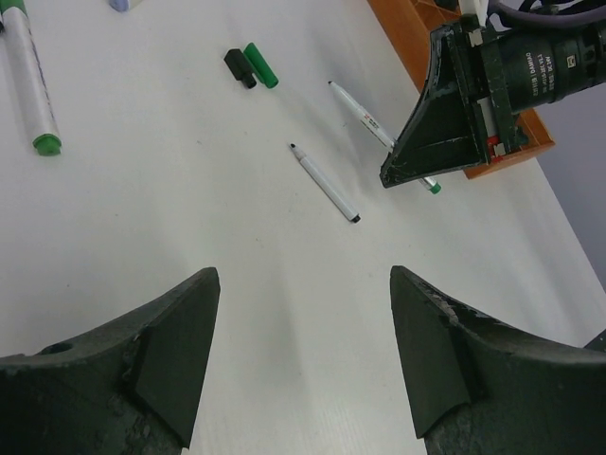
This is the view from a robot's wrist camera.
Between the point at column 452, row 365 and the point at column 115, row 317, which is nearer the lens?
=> point at column 452, row 365
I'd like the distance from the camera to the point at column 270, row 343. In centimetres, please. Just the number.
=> 23.3
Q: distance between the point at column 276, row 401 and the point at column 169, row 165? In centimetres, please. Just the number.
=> 16.3
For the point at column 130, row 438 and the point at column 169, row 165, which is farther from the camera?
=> point at column 169, row 165
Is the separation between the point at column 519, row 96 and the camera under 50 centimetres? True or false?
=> True
